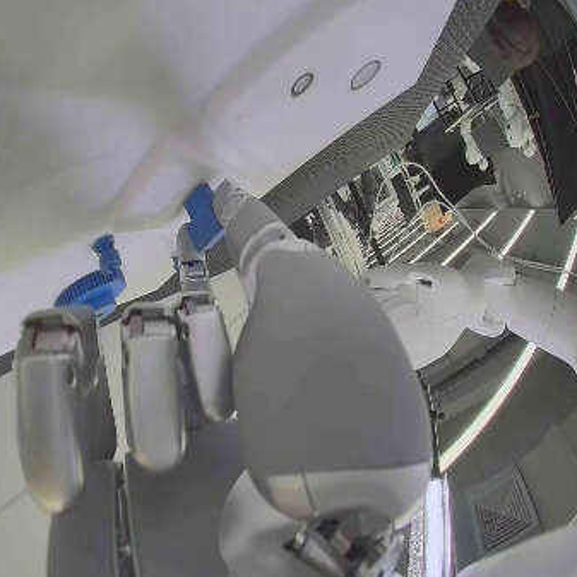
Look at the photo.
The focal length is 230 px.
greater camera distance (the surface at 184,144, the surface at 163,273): the surface at 163,273
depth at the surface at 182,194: 12.2 cm
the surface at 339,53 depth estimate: 8.6 cm
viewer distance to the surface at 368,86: 13.1 cm
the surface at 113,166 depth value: 6.9 cm
